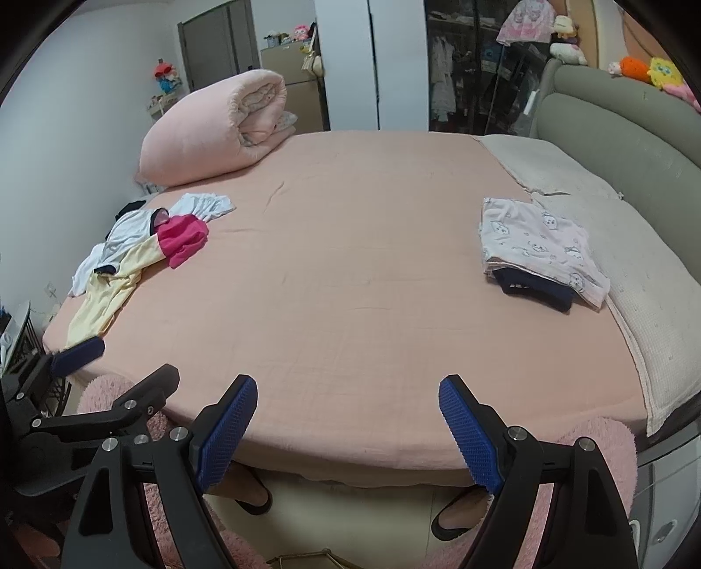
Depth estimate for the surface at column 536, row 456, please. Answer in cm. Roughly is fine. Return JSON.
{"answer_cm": 6}
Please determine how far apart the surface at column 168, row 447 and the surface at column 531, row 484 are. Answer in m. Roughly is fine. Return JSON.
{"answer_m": 0.11}
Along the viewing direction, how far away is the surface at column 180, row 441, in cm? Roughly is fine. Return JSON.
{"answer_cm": 7}
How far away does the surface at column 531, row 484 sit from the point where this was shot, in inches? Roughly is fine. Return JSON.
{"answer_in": 2}
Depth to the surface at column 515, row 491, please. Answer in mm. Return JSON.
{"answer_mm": 49}
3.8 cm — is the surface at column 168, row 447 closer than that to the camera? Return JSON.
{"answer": false}
